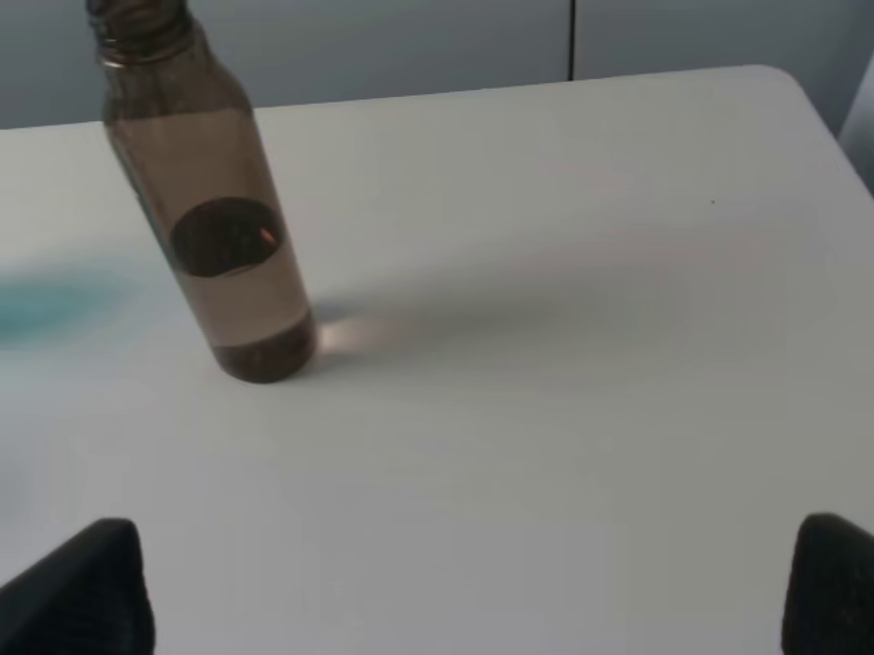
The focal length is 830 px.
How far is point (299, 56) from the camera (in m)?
0.735
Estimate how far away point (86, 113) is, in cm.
79.0
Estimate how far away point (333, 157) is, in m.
0.595
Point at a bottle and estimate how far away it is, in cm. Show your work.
Position in the image: (205, 169)
Edge pixels: (144, 209), (262, 152)
Span in the image = √((262 − 144)² + (209 − 152)²) = 131 px
Real span ≈ 5.7 cm
Distance from the camera = focal length × real span ÷ span in the image = 830 × 5.7 ÷ 131 = 36.1 cm
